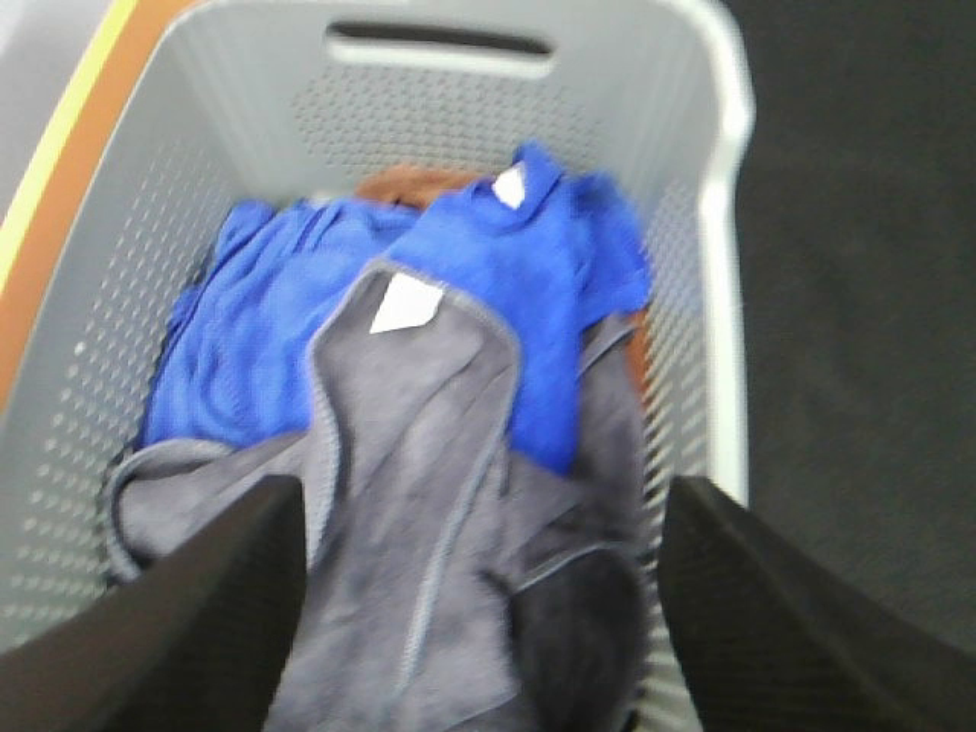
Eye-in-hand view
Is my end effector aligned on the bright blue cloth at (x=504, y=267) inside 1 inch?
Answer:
no
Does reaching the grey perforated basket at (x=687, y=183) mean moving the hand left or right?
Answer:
Right for the grey perforated basket at (x=687, y=183).
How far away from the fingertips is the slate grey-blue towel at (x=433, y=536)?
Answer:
Around 19.9 centimetres, I'd say.
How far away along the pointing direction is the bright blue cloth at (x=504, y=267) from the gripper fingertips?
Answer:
27.7 centimetres from the fingertips.
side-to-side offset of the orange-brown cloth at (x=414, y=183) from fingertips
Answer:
About 3.8 centimetres left.
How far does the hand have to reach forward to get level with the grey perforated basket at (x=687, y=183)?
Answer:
Estimated 23.8 centimetres.
